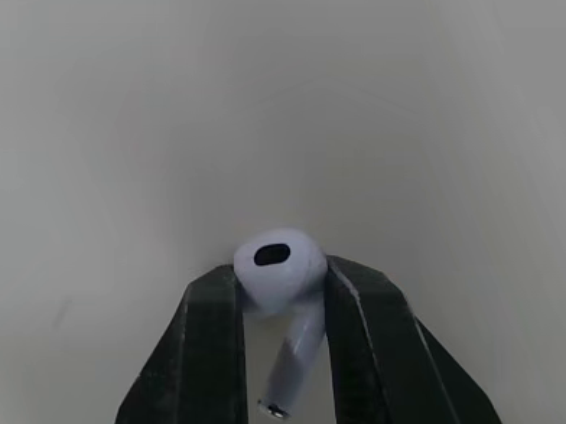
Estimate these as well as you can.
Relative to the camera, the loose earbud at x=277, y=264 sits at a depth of 9.1 cm.
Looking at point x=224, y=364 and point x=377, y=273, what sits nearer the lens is point x=224, y=364.
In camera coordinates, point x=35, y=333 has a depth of 10.0 cm.
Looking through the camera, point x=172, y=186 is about 10.3 cm away.
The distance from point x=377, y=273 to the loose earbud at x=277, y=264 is 1.6 cm.
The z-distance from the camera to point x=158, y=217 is 10.3 cm.
